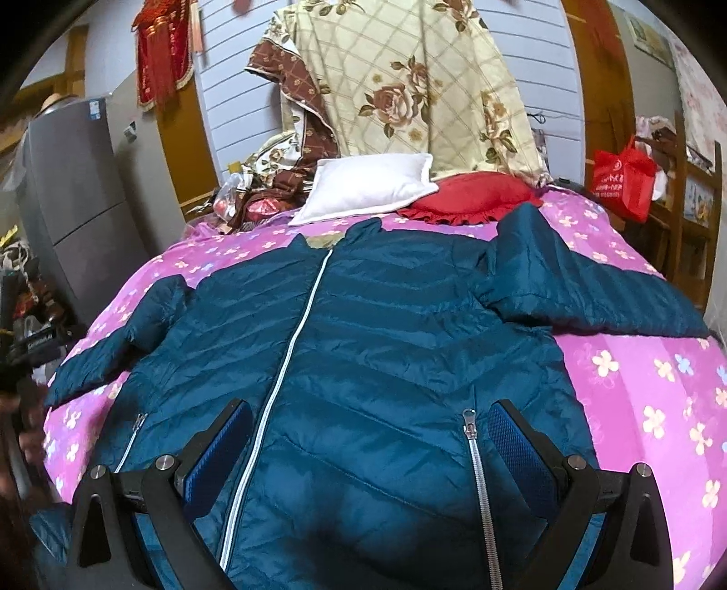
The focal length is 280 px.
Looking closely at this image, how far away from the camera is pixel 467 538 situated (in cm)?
13.3

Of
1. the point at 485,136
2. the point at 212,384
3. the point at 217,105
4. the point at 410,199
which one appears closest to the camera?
the point at 212,384

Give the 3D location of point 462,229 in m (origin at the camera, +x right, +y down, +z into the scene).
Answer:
(0.207, -0.201, 0.557)

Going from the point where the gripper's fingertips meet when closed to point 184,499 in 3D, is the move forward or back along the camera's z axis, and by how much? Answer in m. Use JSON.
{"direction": "back", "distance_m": 0.076}

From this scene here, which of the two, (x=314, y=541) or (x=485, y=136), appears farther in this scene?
(x=485, y=136)

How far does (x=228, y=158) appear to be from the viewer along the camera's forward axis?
1.086 metres

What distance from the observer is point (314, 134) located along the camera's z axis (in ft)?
2.842

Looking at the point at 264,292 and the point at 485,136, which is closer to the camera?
the point at 264,292

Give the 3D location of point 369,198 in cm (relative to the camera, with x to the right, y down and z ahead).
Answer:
(0.7, -34.0, 71.5)

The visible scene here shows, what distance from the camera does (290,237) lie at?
681 millimetres

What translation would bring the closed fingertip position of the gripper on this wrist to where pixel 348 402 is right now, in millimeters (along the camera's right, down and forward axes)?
(-17, 33, 107)

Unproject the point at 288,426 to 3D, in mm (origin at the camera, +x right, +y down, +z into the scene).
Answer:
(-67, 90, 223)

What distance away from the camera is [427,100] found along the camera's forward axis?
75.2 cm

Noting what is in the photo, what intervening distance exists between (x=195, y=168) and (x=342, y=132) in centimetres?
84.5

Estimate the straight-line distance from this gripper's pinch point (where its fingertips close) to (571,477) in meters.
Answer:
0.094

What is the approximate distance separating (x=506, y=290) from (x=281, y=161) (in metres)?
0.983

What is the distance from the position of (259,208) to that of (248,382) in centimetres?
82.3

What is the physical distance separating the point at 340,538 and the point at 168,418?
226mm

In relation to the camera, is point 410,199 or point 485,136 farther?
point 485,136

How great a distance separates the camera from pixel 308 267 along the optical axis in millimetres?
464

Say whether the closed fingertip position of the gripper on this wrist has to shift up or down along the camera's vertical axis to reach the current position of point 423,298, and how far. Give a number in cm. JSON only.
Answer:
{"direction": "up", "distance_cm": 6.7}

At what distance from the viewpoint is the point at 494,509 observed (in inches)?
5.71

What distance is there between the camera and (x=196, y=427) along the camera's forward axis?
0.225 meters

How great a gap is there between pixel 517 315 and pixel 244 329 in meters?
0.339

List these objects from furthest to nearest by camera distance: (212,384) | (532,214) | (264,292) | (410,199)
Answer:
(410,199)
(264,292)
(532,214)
(212,384)

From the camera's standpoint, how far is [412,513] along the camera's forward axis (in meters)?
0.155

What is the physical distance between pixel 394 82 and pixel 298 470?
1.110 meters
